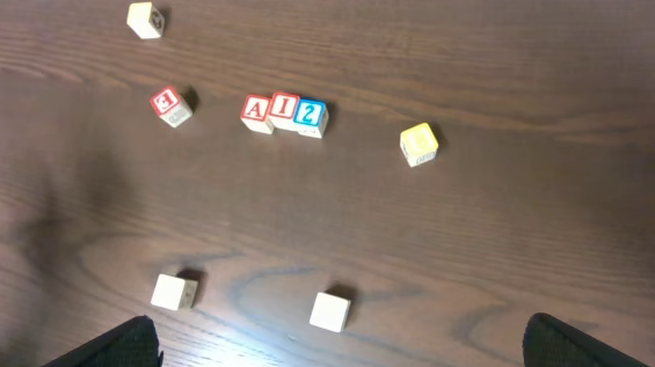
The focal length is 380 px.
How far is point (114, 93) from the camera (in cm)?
49.1
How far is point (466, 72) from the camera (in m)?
0.42
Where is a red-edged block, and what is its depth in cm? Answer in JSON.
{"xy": [254, 111], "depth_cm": 41.8}
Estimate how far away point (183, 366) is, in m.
0.39
